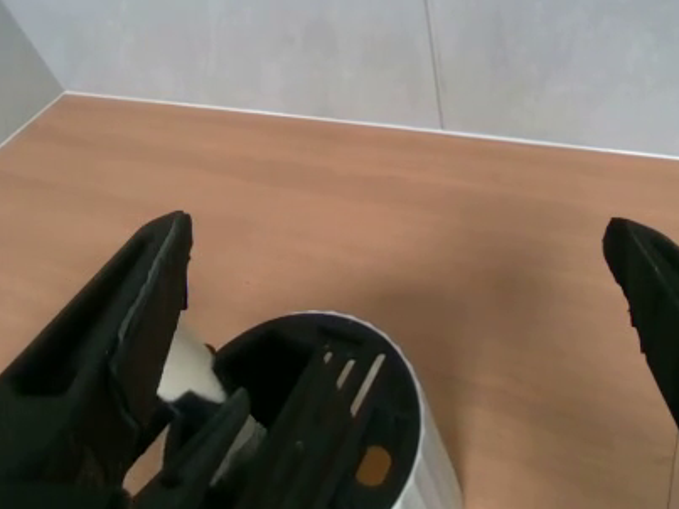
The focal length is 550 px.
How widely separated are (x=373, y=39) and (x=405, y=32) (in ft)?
0.133

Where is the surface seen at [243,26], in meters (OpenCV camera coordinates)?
(-0.119, -0.283, 0.683)

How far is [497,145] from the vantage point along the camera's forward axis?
0.611m

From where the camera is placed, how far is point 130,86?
2.915ft

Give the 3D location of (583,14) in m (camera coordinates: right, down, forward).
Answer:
(0.224, -0.220, 0.492)

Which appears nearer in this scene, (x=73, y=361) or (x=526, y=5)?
(x=73, y=361)

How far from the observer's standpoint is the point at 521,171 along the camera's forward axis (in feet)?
1.919

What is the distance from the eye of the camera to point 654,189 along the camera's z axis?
52.9cm

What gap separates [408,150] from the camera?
0.653 m

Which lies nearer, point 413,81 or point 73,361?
point 73,361

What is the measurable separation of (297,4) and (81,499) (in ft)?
2.104

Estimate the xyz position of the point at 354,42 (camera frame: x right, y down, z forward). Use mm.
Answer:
(18, -243, 628)

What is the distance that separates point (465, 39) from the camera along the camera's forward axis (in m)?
0.563

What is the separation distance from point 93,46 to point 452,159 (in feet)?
1.937

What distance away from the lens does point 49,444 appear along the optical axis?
69 millimetres

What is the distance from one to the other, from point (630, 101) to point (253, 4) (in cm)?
43.3

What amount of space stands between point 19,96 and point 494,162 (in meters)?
0.793

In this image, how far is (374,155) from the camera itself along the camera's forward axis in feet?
2.186

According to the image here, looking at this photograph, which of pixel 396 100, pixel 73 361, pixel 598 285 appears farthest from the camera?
pixel 396 100

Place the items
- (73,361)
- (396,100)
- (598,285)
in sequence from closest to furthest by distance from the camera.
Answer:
(73,361) → (598,285) → (396,100)

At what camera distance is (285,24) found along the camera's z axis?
651 millimetres

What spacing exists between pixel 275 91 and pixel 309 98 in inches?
2.01

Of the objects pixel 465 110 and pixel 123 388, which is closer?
pixel 123 388
